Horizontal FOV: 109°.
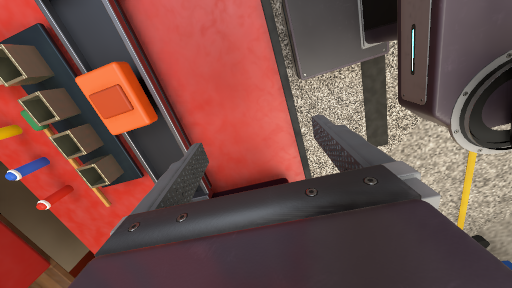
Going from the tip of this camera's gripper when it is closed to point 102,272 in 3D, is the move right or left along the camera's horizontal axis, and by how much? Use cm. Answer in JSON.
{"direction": "left", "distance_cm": 4.9}

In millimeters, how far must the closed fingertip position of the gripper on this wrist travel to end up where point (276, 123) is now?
256

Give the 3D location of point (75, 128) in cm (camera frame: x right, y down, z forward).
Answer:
(-40.4, -3.5, 41.1)

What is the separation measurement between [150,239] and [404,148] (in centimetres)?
170.8

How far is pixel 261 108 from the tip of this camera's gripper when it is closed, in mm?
248

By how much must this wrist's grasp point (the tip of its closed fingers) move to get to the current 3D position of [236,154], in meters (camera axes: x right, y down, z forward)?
(-0.052, 0.031, 0.290)

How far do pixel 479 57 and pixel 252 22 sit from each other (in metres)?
0.330

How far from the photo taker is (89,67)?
0.374m

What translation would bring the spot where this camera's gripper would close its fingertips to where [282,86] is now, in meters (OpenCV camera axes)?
(0.055, -0.119, 0.206)

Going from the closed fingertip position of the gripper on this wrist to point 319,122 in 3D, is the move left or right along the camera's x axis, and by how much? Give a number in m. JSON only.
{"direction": "right", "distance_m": 0.052}

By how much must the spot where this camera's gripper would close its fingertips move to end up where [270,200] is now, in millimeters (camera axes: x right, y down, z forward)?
(4, 25, -118)

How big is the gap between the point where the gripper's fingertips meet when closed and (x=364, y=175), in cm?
12.5

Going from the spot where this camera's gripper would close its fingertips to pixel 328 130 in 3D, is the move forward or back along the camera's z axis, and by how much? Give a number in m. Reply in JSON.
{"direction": "back", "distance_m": 0.049}

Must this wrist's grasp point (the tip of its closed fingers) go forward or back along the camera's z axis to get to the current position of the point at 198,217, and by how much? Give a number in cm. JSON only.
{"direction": "back", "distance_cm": 11.6}

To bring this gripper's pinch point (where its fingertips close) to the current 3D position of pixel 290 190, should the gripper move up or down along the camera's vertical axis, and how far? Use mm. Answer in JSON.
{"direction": "down", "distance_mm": 22}

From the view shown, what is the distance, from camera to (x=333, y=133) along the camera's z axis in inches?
5.13

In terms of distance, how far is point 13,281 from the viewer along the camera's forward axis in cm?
71.9

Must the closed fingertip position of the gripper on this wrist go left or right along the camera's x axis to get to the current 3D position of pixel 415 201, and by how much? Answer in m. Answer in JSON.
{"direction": "right", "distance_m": 0.044}

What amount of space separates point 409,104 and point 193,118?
16.62 inches

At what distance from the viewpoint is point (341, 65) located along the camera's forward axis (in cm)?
92.7
